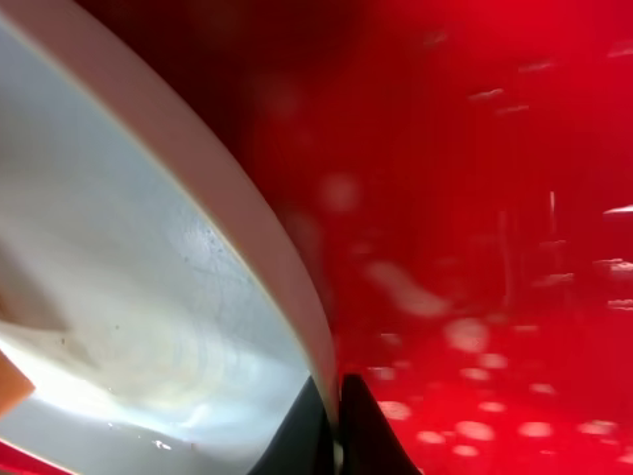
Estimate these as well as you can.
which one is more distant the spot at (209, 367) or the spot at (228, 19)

the spot at (209, 367)

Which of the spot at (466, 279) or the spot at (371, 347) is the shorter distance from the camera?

the spot at (466, 279)

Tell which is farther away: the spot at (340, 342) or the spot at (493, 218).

the spot at (340, 342)

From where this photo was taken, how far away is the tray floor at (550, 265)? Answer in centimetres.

approx. 7.7 centimetres

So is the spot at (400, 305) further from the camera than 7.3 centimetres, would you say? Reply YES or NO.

YES

